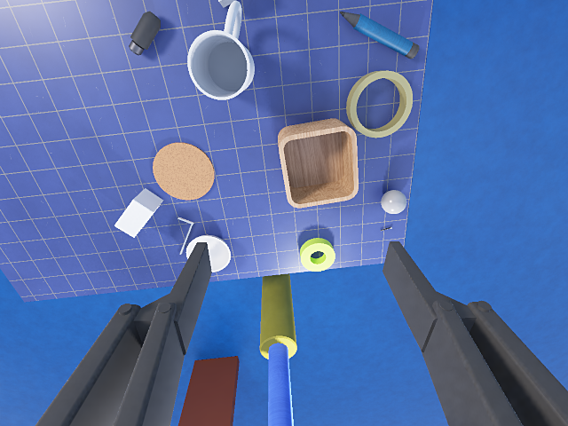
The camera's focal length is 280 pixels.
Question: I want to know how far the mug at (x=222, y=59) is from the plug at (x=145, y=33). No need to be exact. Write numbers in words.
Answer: ten centimetres

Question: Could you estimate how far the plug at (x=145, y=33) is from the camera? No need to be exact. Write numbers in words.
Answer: thirty-seven centimetres

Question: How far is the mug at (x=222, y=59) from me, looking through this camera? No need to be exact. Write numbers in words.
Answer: forty centimetres

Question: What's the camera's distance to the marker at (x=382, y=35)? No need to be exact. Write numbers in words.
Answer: thirty-eight centimetres

